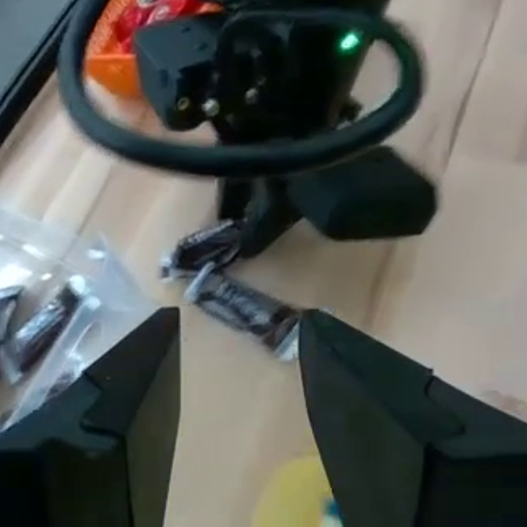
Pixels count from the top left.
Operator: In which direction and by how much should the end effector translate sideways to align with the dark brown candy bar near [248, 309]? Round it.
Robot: 2 cm to the right
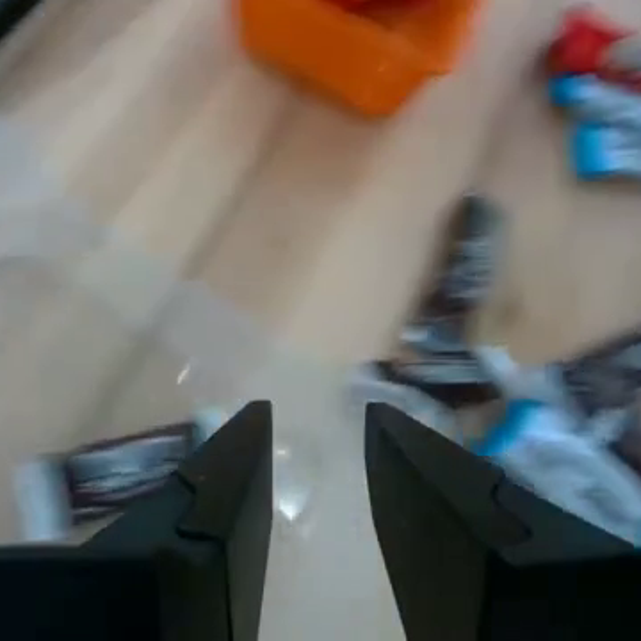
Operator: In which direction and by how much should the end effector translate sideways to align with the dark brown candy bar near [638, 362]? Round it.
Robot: 17 cm to the right
